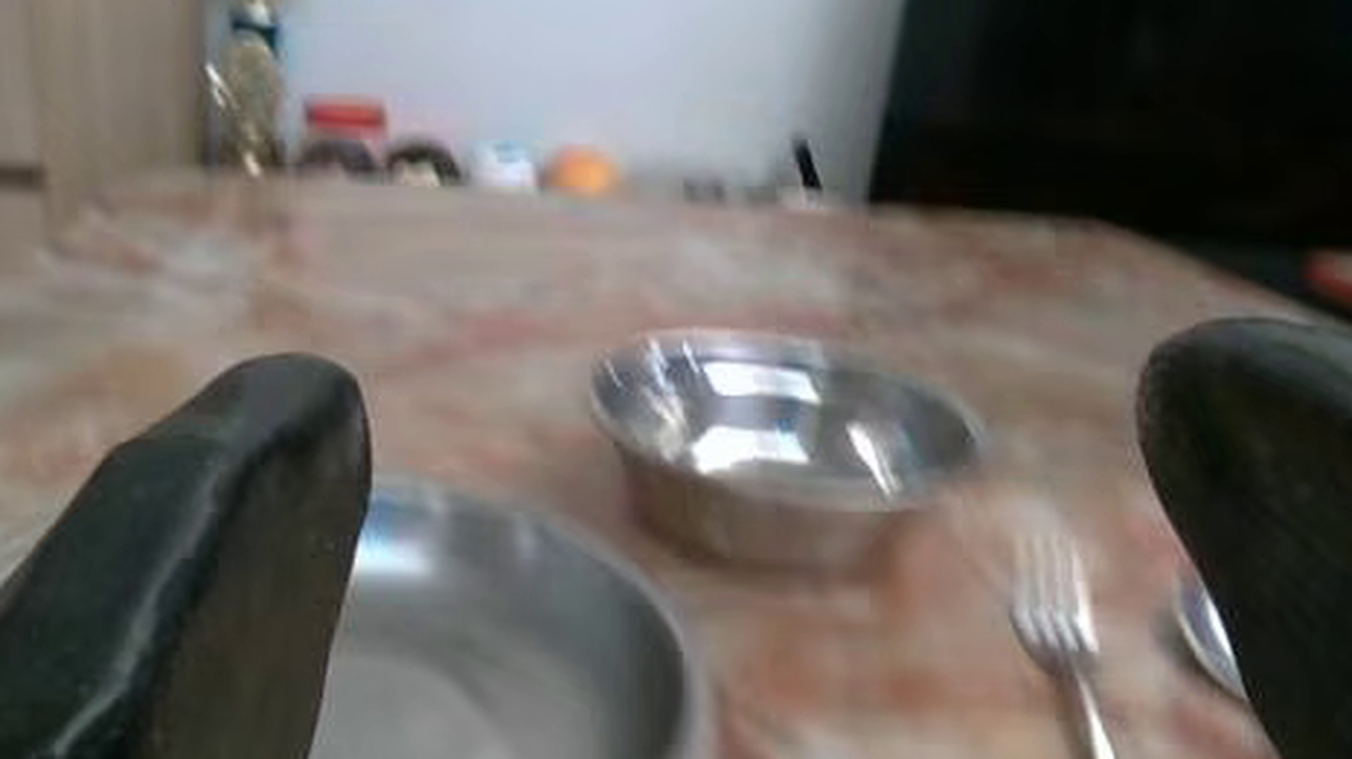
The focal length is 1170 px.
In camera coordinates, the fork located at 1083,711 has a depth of 12.6in.
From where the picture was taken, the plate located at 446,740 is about 11.3in away.
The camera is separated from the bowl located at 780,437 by 17.3in.
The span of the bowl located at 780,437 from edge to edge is 4.7in.
